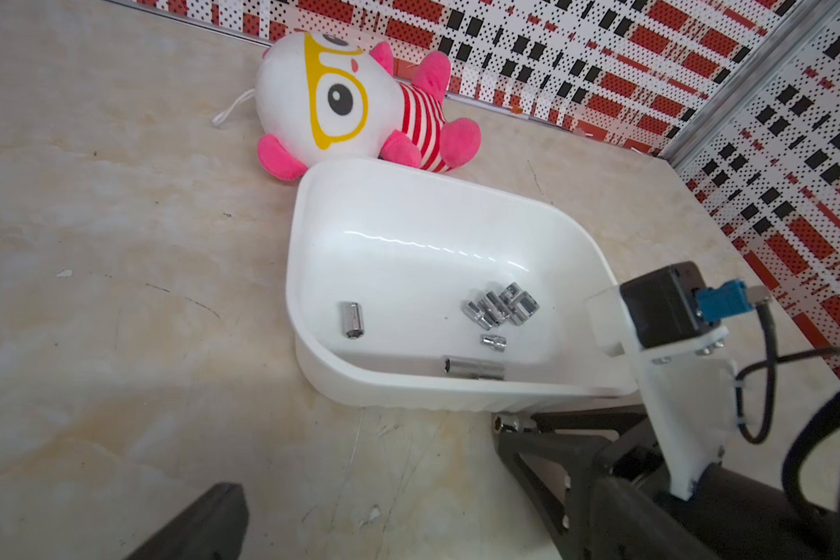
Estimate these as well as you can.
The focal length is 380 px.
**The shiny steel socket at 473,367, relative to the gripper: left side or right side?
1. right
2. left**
1. right

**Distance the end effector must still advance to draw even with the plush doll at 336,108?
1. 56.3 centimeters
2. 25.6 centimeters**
2. 25.6 centimeters

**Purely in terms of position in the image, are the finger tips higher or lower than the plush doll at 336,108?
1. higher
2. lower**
2. lower

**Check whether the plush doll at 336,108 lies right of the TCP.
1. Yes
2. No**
2. No

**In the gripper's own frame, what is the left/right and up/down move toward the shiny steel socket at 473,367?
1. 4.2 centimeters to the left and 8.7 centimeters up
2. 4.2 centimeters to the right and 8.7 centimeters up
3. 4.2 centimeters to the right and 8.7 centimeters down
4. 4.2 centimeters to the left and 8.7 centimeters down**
3. 4.2 centimeters to the right and 8.7 centimeters down

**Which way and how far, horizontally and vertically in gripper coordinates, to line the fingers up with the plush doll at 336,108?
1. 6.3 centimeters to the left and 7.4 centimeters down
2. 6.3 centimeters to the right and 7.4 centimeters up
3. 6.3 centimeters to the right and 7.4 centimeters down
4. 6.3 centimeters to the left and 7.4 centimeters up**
4. 6.3 centimeters to the left and 7.4 centimeters up

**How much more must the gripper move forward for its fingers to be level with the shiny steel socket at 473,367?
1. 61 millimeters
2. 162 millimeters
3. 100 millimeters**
2. 162 millimeters

